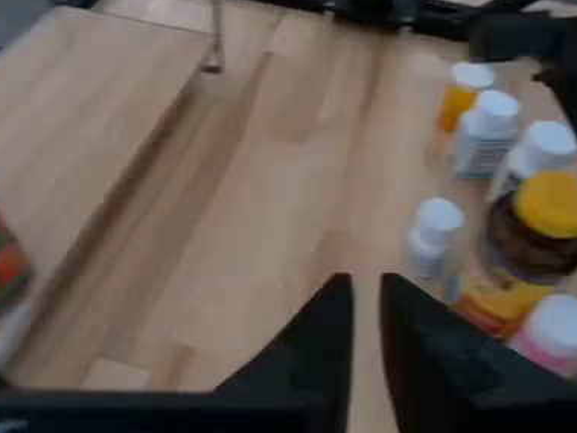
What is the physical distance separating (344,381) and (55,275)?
0.347 meters

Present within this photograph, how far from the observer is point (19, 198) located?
403 mm

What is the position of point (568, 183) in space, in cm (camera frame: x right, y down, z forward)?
(18.5, -2.2, 31.0)

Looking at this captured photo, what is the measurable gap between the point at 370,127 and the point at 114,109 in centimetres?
26.7

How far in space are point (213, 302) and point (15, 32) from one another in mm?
2496

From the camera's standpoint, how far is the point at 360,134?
544 millimetres

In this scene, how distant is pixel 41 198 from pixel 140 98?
5.60 inches

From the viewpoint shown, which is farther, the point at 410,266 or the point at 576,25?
the point at 410,266

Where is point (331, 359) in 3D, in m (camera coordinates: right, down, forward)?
(0.006, 0.020, 0.068)

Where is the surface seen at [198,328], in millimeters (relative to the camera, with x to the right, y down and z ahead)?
(-69, 87, 389)

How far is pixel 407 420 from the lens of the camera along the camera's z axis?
0.276ft

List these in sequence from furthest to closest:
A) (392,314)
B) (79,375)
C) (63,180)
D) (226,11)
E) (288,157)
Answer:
(226,11) > (288,157) > (63,180) > (79,375) > (392,314)

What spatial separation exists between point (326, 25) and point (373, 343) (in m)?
0.479

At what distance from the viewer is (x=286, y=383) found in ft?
0.202

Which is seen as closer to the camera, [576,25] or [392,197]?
[576,25]

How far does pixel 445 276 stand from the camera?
1.402 feet

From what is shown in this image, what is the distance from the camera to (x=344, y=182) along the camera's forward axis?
495mm

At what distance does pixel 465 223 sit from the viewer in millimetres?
468

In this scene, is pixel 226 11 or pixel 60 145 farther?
pixel 226 11

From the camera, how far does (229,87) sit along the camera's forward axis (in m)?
0.587

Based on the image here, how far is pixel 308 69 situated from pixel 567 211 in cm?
39.9

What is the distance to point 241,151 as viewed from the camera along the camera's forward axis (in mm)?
518

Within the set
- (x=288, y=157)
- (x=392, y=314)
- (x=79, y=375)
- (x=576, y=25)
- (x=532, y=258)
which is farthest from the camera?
(x=288, y=157)
